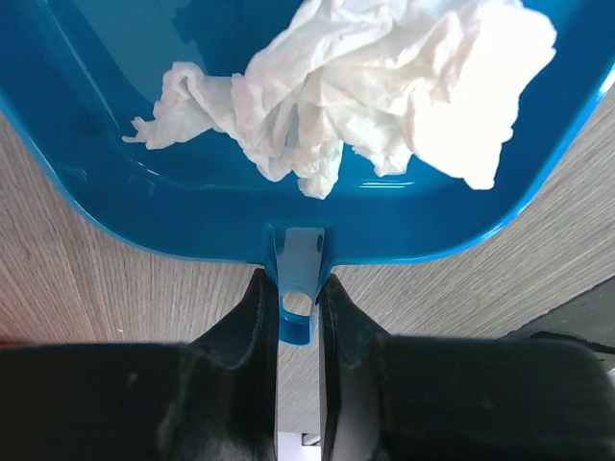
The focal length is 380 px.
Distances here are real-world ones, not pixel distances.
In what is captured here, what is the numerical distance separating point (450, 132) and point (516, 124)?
2.5 centimetres

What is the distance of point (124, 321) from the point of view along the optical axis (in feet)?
0.654

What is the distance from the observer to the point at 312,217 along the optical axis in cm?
11.5

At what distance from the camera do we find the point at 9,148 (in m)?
0.107

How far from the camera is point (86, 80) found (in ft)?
0.297

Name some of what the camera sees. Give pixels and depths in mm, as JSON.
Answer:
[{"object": "dustpan", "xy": [115, 192], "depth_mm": 103}]

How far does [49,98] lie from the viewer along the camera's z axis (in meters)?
0.082

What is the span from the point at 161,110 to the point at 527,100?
0.087 m

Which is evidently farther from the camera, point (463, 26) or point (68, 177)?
point (68, 177)

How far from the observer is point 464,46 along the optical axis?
0.068 meters

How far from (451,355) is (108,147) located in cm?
10.1

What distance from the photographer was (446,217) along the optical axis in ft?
0.356

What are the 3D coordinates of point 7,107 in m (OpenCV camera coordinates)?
(-0.058, -0.024, 0.072)

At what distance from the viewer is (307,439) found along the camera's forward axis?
0.516m

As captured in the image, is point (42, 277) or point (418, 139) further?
point (42, 277)

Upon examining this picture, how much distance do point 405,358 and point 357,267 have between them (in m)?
0.128

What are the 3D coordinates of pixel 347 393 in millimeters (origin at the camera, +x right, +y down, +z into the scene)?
(5, 21, 50)

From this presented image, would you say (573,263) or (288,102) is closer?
(288,102)
